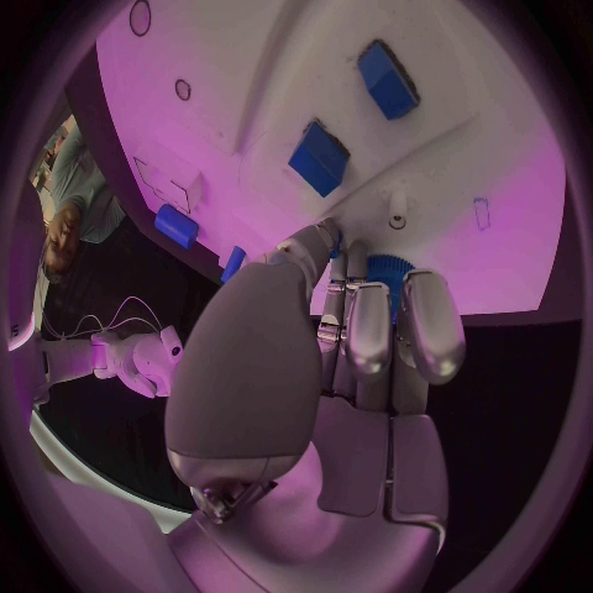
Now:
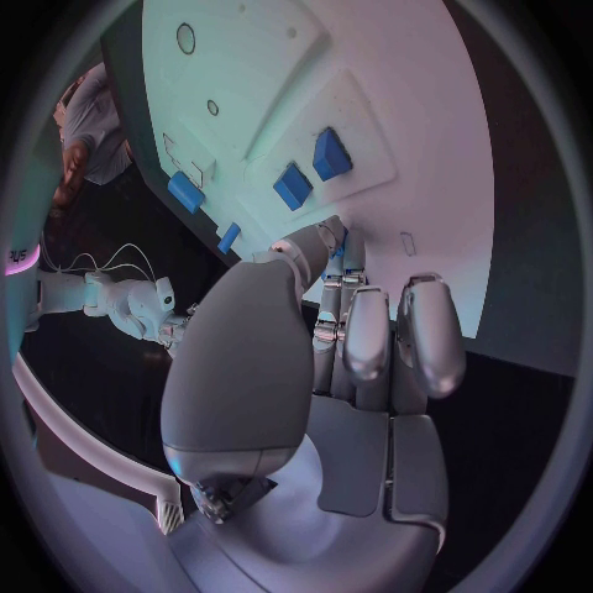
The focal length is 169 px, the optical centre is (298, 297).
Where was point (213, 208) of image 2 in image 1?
[209, 237]
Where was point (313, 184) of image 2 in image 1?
[349, 149]
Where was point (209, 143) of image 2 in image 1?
[189, 151]
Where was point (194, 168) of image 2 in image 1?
[176, 189]
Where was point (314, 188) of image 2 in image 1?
[351, 155]
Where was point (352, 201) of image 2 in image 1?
[410, 167]
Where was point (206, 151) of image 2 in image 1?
[188, 163]
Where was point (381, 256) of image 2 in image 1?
[445, 240]
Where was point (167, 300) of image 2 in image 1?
[175, 351]
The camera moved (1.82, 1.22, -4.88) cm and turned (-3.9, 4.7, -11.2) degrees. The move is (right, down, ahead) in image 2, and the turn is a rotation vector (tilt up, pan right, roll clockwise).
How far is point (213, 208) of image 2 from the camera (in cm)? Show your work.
In image 1: (209, 237)
Lens distortion: too large to triangulate
Estimated depth: about 26.1 cm
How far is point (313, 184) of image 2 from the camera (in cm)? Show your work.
In image 1: (349, 149)
Lens distortion: too large to triangulate
Estimated depth: about 10.9 cm
